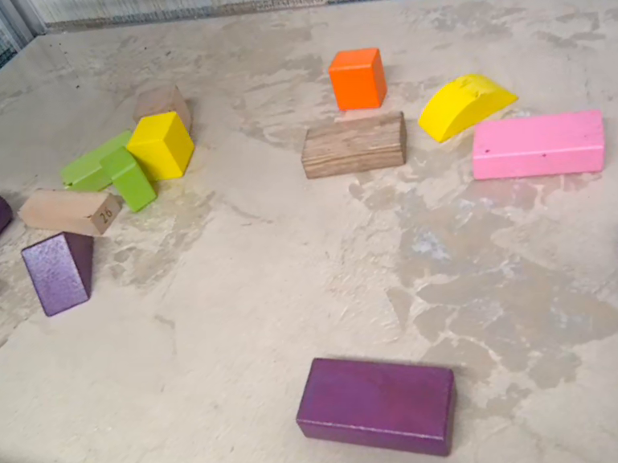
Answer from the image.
Q1. Give me the longest visible dimension of the purple bar at pixel <370, 404>.
A1. The longest side of the purple bar at pixel <370, 404> is approximately 5.9 cm.

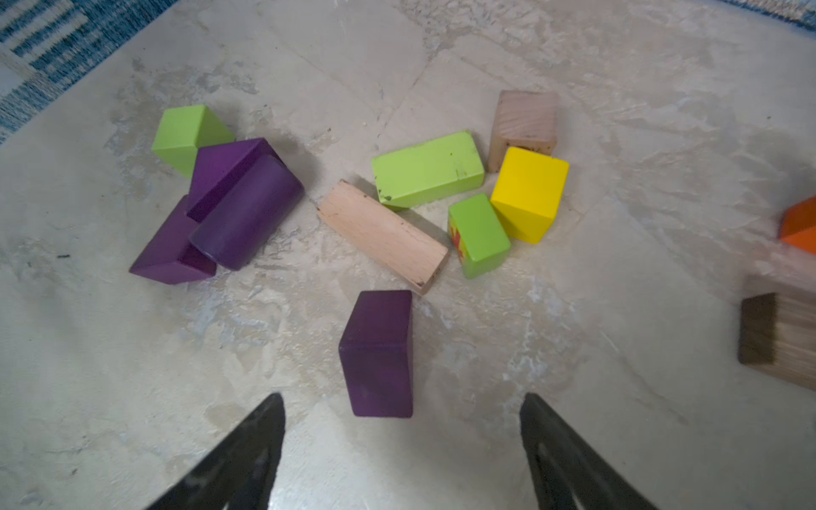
Q2. Give me the longest visible dimension of the plain wooden bar at pixel <386, 238>.
A2. The longest side of the plain wooden bar at pixel <386, 238> is approximately 7.5 cm.

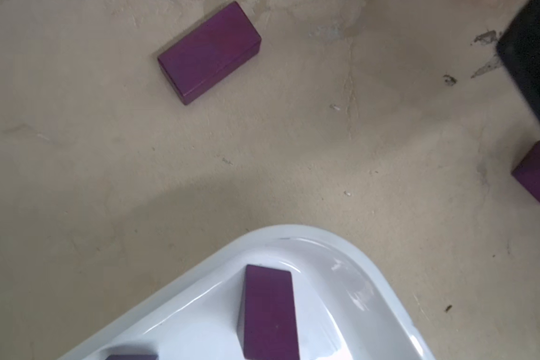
Q3. Give me the longest visible dimension of the purple brick at pixel <222, 44>.
A3. The longest side of the purple brick at pixel <222, 44> is approximately 6.0 cm.

